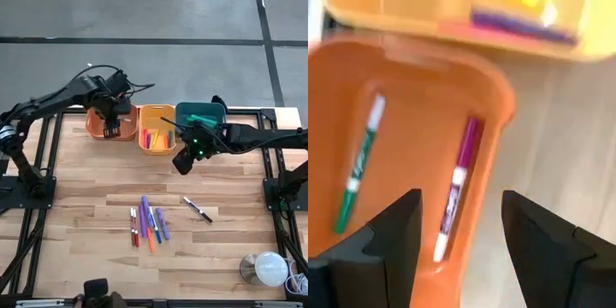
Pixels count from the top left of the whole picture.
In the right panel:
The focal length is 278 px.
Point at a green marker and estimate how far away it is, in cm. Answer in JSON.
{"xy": [357, 167], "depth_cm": 25.1}
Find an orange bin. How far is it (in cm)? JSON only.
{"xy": [319, 128], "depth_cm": 21.1}
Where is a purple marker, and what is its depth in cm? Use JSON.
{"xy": [457, 185], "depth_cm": 24.2}
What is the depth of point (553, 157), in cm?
24.1
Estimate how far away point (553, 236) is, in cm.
7.0
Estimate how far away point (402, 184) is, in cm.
25.6
